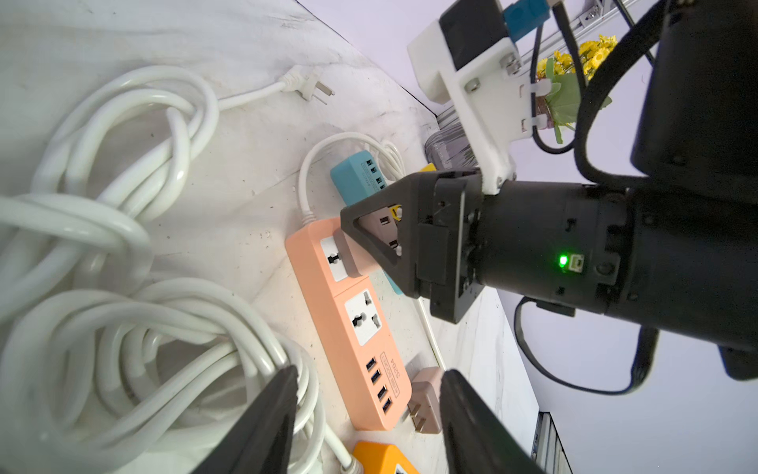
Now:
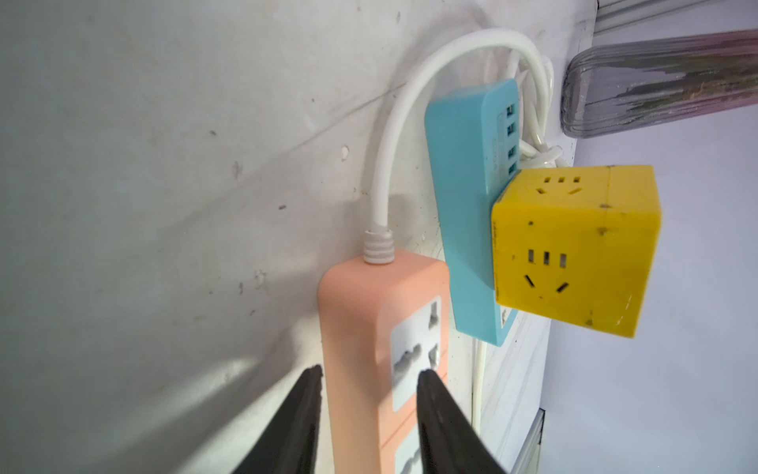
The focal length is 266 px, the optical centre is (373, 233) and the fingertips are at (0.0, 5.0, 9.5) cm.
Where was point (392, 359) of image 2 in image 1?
[325, 254]
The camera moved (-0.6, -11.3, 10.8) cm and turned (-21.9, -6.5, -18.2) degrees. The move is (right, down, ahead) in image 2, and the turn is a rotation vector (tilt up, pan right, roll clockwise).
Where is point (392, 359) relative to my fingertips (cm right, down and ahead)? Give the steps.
Match in image 1: (325, 254)
Lens distortion: small
With the camera's turn undone = (325, 254) rotated by (21.9, 6.5, 18.2) degrees = (366, 140)
Shift in y = 140 - 359 = -219 px
Pixels from centre = 140 - 233 = -93 px
Depth = (focal length * move down - pixels from centre * move ahead) / shift = (266 * (-11.3) - (-93) * 10.8) / (-219) = (-3005.8 - (-1004.4)) / (-219) = -2001.4 / (-219) = 9.1 cm
Right of the camera: about 0.7 cm
Down from the camera: about 4.1 cm
From the fingertips = (right, down, depth) - fingertips = (0.7, 4.1, 9.1) - (0.0, 5.0, 9.5) = (0.7, -0.9, -0.4) cm
Between the fingers? maybe
